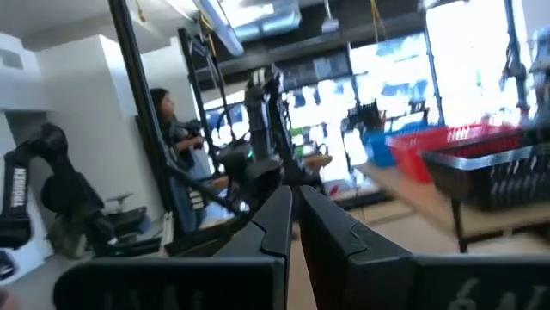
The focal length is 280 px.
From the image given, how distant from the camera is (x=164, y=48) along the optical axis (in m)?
3.623

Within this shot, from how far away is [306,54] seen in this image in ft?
12.661

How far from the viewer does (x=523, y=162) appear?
252mm

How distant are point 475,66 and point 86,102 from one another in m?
4.716

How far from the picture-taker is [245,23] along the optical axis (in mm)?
3708

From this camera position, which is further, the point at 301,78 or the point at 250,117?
the point at 301,78

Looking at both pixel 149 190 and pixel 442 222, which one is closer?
pixel 442 222

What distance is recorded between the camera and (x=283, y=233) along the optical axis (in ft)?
0.226

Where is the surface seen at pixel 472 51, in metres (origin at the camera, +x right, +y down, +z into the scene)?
(2.416, -1.271, 3.375)

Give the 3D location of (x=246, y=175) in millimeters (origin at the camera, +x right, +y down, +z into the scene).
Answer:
(-47, 33, 481)

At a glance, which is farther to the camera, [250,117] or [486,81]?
[486,81]

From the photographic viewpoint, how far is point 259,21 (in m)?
3.695

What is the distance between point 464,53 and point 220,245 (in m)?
3.965

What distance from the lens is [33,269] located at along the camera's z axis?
8.252 feet

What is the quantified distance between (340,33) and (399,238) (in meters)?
3.761

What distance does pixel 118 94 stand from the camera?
10.869ft

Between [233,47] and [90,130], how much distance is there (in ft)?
6.706

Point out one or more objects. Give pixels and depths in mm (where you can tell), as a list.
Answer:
- shelf (412, 182): 390 mm
- person (176, 142)
- black basket (494, 173): 252 mm
- blue basket (385, 149)
- red basket (443, 142)
- black pole (147, 113): 784 mm
